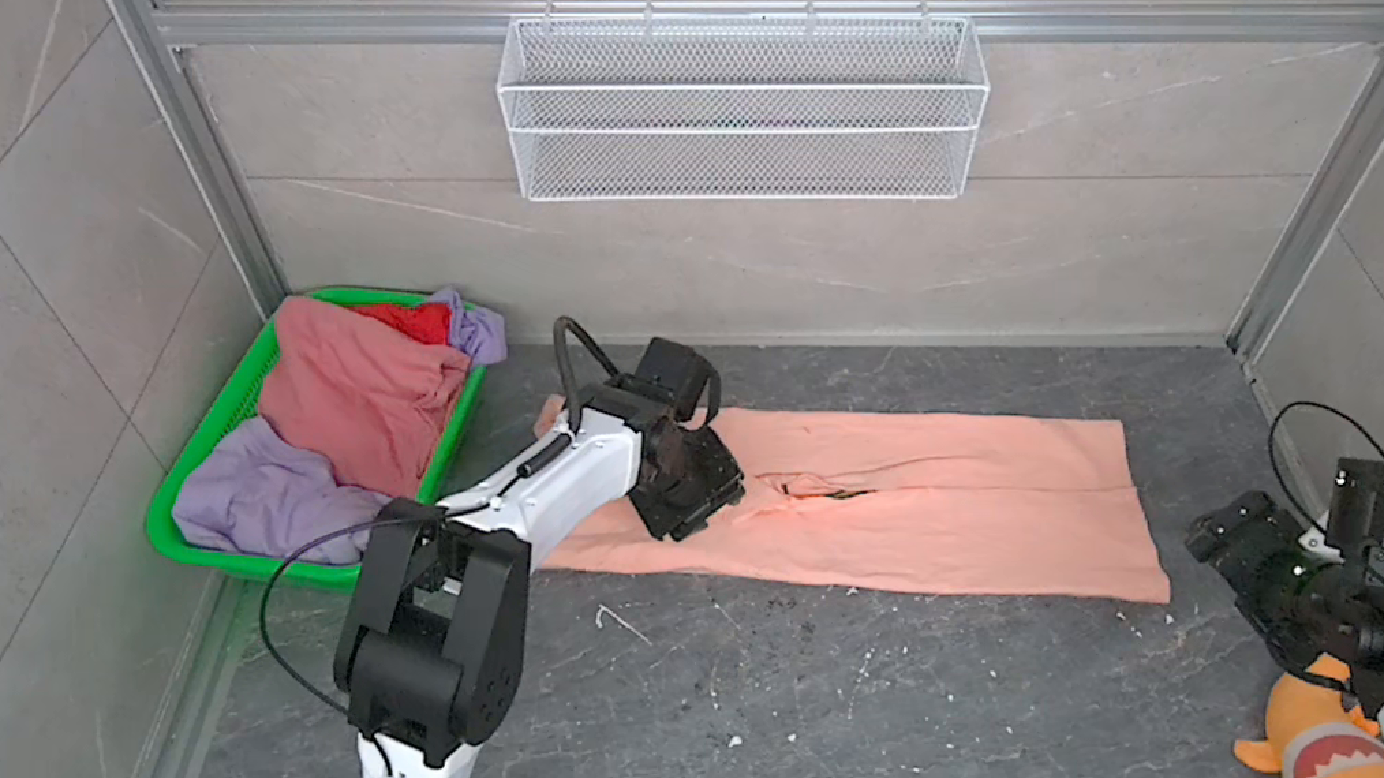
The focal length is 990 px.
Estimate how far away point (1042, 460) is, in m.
1.119
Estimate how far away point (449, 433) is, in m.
1.025
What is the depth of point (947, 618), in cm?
99.2
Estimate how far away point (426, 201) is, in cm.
110.6
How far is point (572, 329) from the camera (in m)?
0.895
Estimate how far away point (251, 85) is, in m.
0.998
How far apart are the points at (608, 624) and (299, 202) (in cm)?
58.4
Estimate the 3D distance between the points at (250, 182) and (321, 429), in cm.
28.8
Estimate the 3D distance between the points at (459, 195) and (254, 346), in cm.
28.2
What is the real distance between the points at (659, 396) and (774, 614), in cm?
29.4
